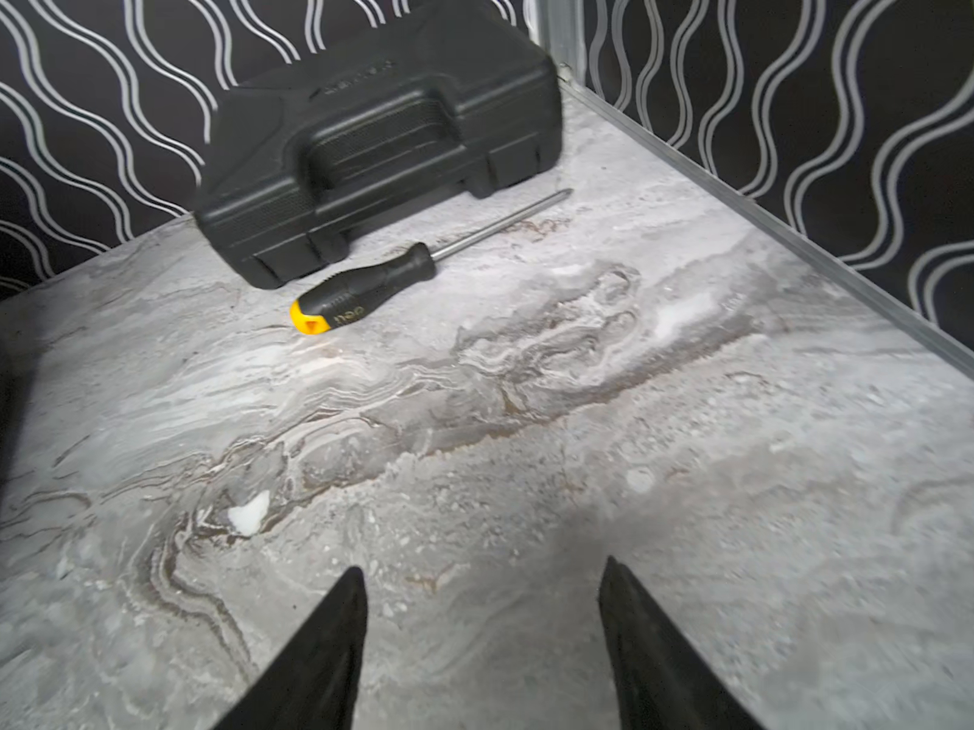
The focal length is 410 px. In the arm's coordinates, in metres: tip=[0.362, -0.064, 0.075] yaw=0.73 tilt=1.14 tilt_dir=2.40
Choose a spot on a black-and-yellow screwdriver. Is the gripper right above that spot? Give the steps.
Black-and-yellow screwdriver: pixel (363, 290)
Spot straight below the gripper: (533, 632)
Error right in the picture: about -0.088 m
Error up in the picture: about 0.158 m
Picture right, in the arm's axes = (cos(yaw), sin(yaw)) = (cos(0.73), sin(0.73)) = (0.745, 0.667)
Picture up, in the arm's axes = (-sin(yaw), cos(yaw)) = (-0.667, 0.745)
Move = error right * picture right + error up * picture up = -0.088 * (0.745, 0.667) + 0.158 * (-0.667, 0.745) = (-0.171, 0.059) m
New position = tip + move = (0.362, -0.064) + (-0.171, 0.059) = (0.191, -0.005) m
Length of the move = sqrt((-0.171)^2 + 0.059^2) = 0.181 m
Lined up (within 0.02 m)? 0.181 >= 0.02, so no
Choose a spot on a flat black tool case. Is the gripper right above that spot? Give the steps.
Flat black tool case: pixel (376, 145)
Spot straight below the gripper: (533, 632)
Error right in the picture: about -0.082 m
Error up in the picture: about 0.249 m
Picture right, in the arm's axes = (cos(yaw), sin(yaw)) = (cos(0.73), sin(0.73)) = (0.745, 0.667)
Picture up, in the arm's axes = (-sin(yaw), cos(yaw)) = (-0.667, 0.745)
Move = error right * picture right + error up * picture up = -0.082 * (0.745, 0.667) + 0.249 * (-0.667, 0.745) = (-0.227, 0.131) m
New position = tip + move = (0.362, -0.064) + (-0.227, 0.131) = (0.135, 0.067) m
Length of the move = sqrt((-0.227)^2 + 0.131^2) = 0.262 m
Lined up (within 0.02 m)? 0.262 >= 0.02, so no
